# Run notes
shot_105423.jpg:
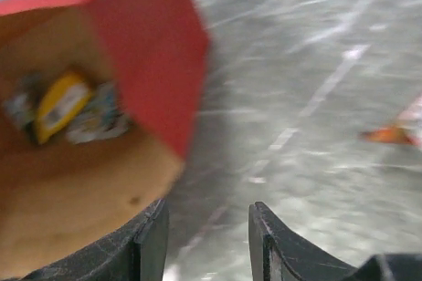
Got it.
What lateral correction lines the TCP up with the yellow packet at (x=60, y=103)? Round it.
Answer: For the yellow packet at (x=60, y=103): 21 cm left.
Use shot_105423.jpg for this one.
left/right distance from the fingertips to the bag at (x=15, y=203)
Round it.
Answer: Approximately 23 cm left.
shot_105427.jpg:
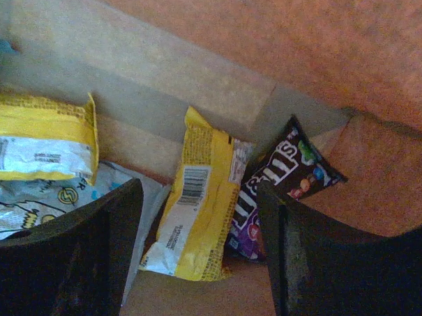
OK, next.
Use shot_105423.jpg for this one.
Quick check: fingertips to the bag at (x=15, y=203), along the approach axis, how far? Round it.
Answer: Around 14 cm to go.
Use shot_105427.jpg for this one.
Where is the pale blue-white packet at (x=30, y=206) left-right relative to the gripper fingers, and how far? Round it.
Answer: About 11 cm left, I think.
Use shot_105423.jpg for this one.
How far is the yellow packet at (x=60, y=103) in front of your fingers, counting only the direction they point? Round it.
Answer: 28 cm or so.
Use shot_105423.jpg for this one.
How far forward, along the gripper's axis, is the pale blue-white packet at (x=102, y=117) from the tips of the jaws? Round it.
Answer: 26 cm forward.
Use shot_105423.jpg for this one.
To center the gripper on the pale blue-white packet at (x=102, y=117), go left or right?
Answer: Hmm, left.
